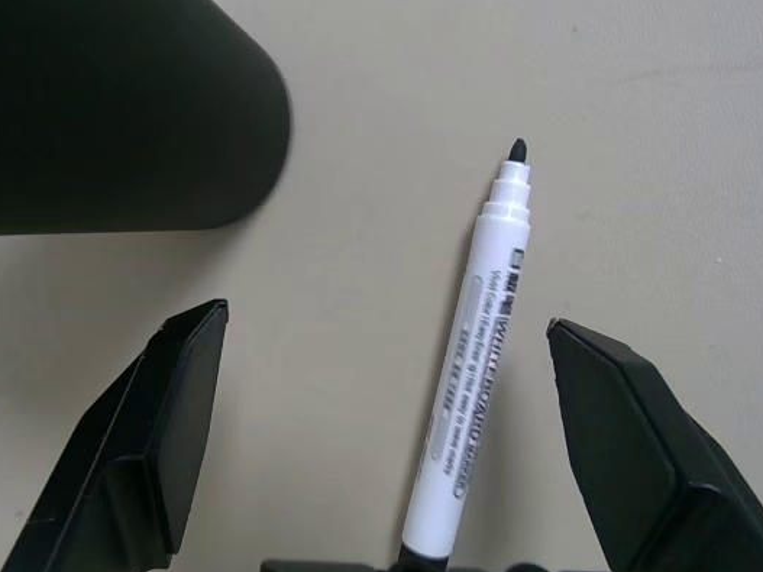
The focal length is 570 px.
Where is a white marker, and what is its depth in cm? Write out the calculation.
Pixel: (501, 232)
Edge pixels: (449, 344), (499, 356)
Size in pixels = √((499 − 449)² + (356 − 344)²) = 51 px
Real size ≈ 1.4 cm
Distance = focal length × real size ÷ size in pixels = 570 × 1.4 ÷ 51 = 15.6 cm
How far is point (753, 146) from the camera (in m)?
0.13
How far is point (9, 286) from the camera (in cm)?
20.4
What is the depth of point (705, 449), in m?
0.08
